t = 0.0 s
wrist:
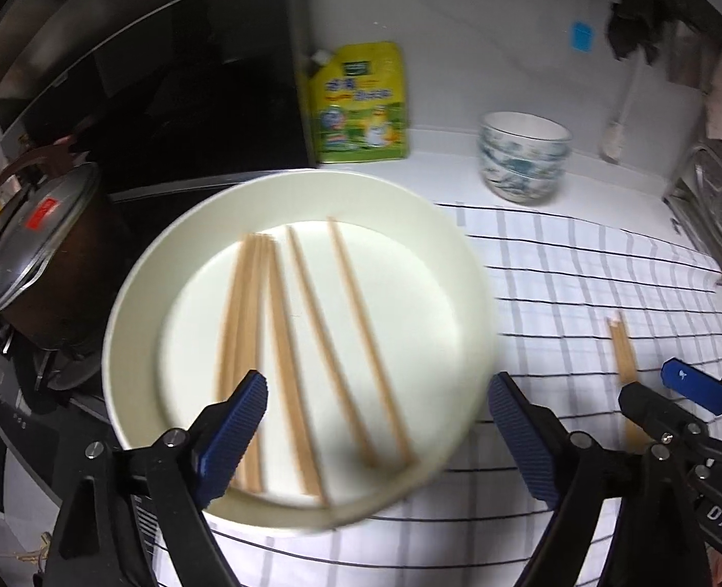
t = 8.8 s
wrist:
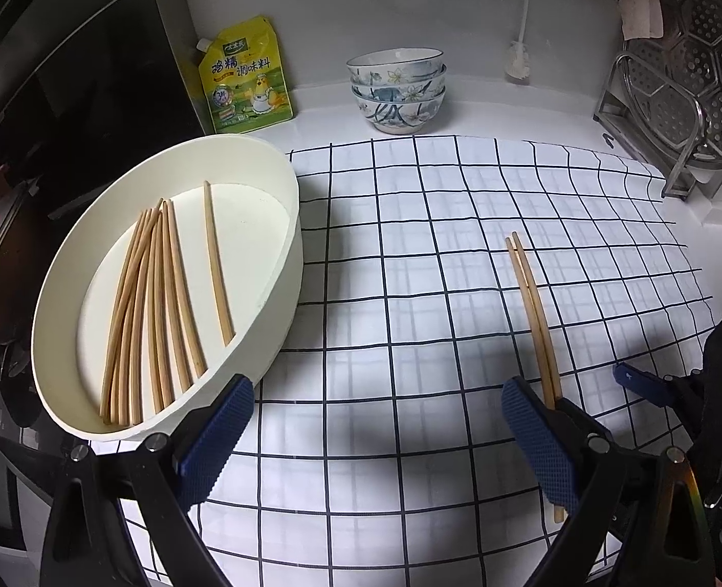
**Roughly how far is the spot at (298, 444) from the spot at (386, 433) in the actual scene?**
approx 5.9 cm

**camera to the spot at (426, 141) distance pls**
31.5 cm, roughly.

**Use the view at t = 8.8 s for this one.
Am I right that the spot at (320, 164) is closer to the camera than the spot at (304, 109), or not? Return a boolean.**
True

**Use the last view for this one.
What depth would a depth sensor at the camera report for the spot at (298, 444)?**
Close to 18.9 cm.

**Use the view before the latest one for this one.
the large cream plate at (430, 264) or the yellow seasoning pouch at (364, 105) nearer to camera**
The large cream plate.

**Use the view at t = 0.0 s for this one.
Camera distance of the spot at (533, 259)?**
Roughly 30.2 cm.

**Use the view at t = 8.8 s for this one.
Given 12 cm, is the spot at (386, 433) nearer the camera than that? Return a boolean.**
False

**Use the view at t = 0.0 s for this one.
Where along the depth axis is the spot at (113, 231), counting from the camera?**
It's 24.8 cm away.

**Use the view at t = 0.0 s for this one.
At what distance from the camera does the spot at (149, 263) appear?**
It's about 23.4 cm away.

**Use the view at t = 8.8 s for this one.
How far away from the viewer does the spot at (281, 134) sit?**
Close to 39.4 cm.

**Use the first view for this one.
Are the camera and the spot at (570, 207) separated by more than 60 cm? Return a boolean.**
False

